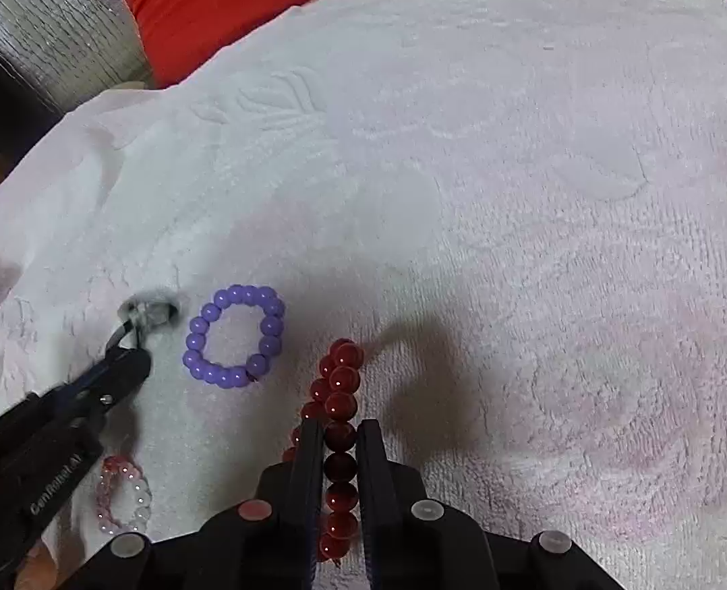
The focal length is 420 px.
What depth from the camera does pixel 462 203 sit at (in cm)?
17.7

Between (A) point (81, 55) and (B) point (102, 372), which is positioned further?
(A) point (81, 55)

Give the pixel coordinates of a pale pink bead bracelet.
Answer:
(123, 492)

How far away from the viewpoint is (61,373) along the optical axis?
0.259 metres

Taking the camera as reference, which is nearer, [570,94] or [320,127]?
[570,94]

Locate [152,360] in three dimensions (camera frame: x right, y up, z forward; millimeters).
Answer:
(-117, -35, 206)

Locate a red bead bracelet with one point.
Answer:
(338, 439)

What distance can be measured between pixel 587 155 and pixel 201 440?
219 millimetres

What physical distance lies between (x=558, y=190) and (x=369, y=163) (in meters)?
0.096

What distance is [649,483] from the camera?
96 millimetres

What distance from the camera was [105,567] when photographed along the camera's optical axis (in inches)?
2.01

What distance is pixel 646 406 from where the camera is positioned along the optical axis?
108 mm

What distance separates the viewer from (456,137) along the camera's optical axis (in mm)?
198

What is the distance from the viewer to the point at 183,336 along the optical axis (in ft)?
0.667

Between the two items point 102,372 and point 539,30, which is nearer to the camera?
point 102,372

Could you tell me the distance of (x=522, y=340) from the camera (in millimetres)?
137

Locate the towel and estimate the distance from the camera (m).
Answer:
(562, 250), 0.148 m

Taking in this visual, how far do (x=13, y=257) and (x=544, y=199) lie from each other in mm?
745

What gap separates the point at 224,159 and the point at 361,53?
0.136 meters

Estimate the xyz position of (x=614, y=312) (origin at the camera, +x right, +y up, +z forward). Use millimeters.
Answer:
(89, -5, 128)
